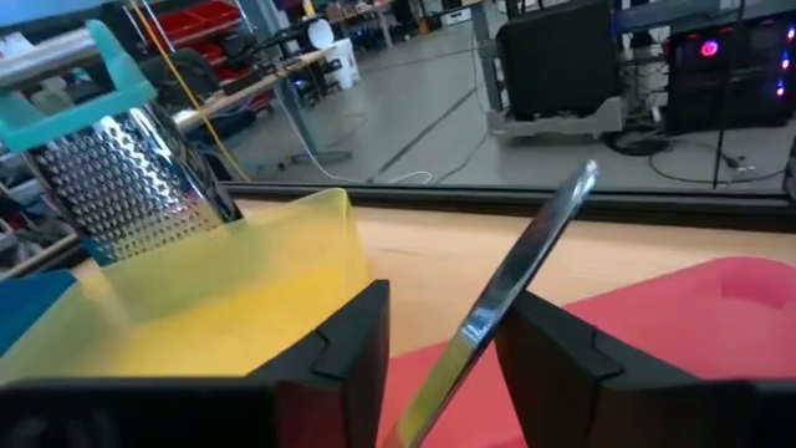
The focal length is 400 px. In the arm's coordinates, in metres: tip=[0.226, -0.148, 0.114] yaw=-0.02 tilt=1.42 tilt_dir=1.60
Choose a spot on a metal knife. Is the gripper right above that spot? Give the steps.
Metal knife: pixel (498, 305)
Spot straight below the gripper: below the image
Error right in the image: about 0.014 m
Error up in the image: about -0.021 m, after correcting for the viewing angle (in raw pixels, the point is above the landing spot)
Image right, in the arm's axes = (cos(yaw), sin(yaw)) = (cos(-0.02), sin(-0.02)) = (1.000, -0.020)
Image up, in the arm's axes = (-sin(yaw), cos(yaw)) = (0.020, 1.000)
Move = error right * image right + error up * image up = 0.014 * (1.000, -0.020) + (-0.021) * (0.020, 1.000) = (0.014, -0.021) m
Target = tip + move = (0.226, -0.148) + (0.014, -0.021) = (0.240, -0.169) m
Length of the move = sqrt(0.014^2 + (-0.021)^2) = 0.025 m
Lined up (within 0.02 m)? 0.025 >= 0.02, so no
